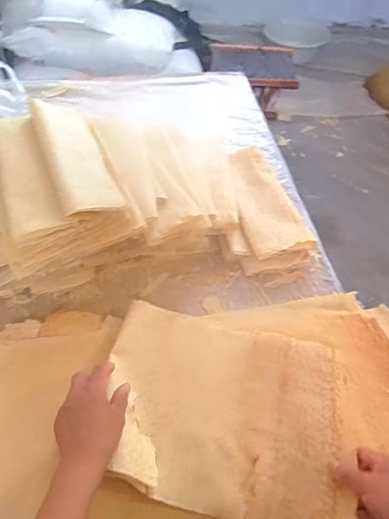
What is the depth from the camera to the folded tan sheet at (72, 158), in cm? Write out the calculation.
Edge pixels: (39, 100), (81, 213)
Actual span parallel to the image plane: about 20.0 cm
Apparent span = sqrt((81 - 39)^2 + (213 - 100)^2) = 121 px
Focal length: about 440 px
Depth = focal length * actual span / apparent span = 440 * 20.0 / 121 = 72.7 cm
